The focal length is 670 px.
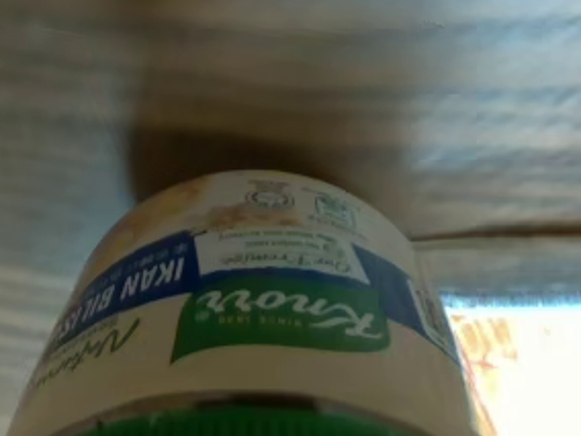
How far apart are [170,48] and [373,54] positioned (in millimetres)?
36

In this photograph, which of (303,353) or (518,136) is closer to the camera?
(303,353)

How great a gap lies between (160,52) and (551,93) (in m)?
0.070

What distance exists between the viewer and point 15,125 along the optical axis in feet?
0.427

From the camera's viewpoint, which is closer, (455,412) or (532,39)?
(455,412)

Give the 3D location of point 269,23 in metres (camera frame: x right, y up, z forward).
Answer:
(-0.004, 0.034, 0.119)

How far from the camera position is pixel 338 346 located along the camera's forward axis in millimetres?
73

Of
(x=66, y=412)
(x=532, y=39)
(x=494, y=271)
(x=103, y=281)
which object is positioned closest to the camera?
(x=66, y=412)

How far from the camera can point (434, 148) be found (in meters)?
0.131

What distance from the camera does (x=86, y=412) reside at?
66mm

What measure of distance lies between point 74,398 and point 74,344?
0.012 meters

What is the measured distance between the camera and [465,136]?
13.0cm

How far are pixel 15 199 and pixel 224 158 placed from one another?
47 mm

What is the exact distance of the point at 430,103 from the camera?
0.416 ft

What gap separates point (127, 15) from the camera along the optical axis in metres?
0.119

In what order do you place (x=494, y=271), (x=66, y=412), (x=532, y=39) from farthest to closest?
(x=494, y=271) > (x=532, y=39) > (x=66, y=412)

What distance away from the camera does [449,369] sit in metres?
0.084

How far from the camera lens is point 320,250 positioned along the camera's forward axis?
0.090m

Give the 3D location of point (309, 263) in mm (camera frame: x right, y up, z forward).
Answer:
(2, -6, 86)

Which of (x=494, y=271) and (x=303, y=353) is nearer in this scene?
(x=303, y=353)

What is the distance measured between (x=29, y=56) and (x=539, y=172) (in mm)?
99

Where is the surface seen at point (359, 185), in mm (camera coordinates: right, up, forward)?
(13, 6, 136)

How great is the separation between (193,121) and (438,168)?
4.8cm
